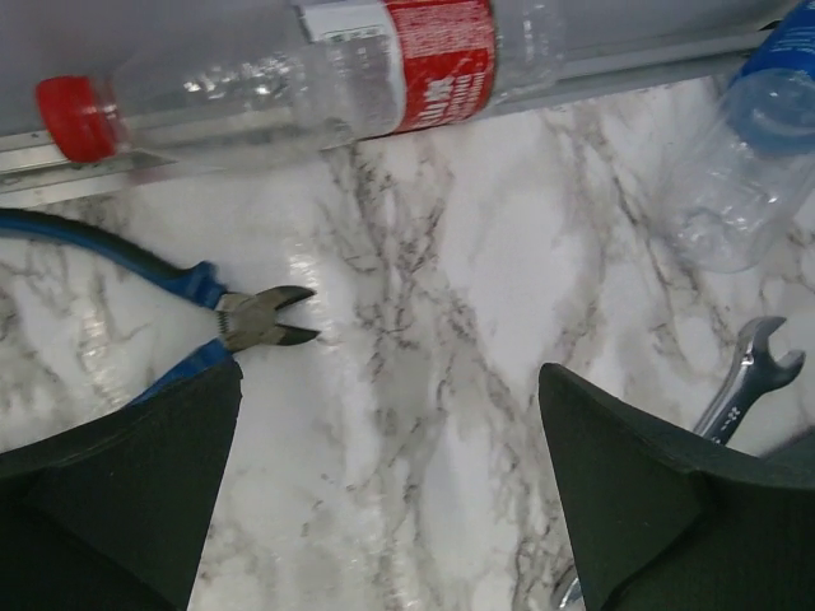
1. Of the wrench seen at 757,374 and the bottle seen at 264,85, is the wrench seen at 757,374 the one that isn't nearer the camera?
yes
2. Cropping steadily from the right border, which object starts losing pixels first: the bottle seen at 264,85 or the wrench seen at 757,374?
the wrench
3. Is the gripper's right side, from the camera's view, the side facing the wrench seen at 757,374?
yes
